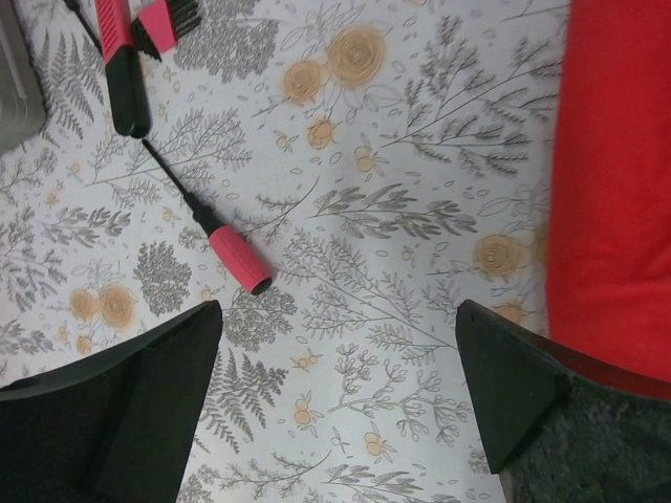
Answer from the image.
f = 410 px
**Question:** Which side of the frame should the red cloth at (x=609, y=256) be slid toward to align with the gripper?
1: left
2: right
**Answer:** 1: left

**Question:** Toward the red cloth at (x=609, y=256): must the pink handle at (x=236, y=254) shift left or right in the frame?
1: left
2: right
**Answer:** 2: right

